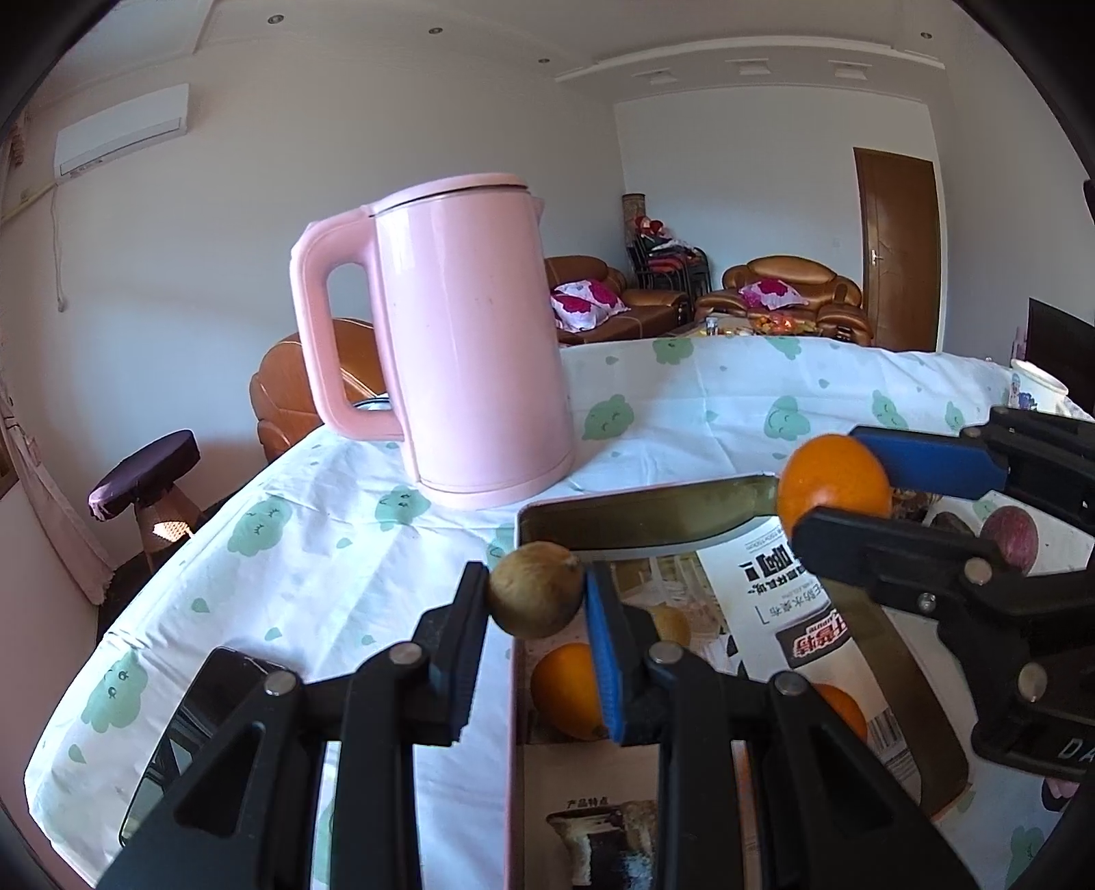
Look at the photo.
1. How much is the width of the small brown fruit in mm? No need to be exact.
25 mm
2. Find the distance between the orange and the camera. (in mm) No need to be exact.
134 mm
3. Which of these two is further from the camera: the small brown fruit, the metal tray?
the metal tray
